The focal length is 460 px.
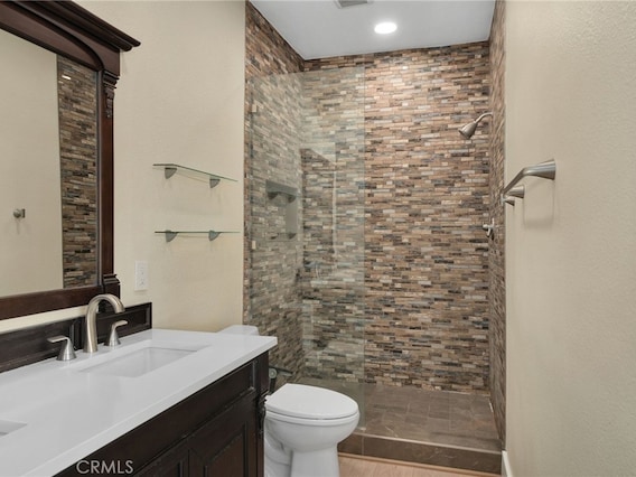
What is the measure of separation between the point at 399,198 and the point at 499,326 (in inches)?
53.8

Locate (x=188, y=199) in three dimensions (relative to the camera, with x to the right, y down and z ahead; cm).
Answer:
(-64, -19, 226)

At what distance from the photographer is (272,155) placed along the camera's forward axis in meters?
2.97

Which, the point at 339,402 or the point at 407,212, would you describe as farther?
the point at 407,212

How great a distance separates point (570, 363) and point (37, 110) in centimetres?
165

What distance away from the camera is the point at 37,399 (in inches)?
41.3

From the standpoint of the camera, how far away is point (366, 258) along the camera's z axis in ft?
12.3

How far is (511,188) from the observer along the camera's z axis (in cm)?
163

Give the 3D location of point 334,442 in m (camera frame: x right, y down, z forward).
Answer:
(0.08, 0.98, 2.18)

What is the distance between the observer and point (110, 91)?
168cm

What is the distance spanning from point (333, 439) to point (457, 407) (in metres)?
1.45

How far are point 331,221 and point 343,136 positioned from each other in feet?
1.76

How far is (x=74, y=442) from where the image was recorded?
0.81 metres

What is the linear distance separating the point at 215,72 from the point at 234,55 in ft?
0.91

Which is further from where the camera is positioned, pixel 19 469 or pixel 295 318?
pixel 295 318

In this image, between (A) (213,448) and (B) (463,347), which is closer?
(A) (213,448)

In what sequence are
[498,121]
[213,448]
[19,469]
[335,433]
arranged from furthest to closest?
1. [498,121]
2. [335,433]
3. [213,448]
4. [19,469]

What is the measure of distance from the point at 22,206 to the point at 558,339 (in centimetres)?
157

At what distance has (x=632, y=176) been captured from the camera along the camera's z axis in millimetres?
747

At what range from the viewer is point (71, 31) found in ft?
4.92

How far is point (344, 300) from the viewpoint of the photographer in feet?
9.48

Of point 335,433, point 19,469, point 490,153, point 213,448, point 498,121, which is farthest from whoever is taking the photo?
point 490,153

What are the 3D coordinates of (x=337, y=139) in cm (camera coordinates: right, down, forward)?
(12, -62, 287)
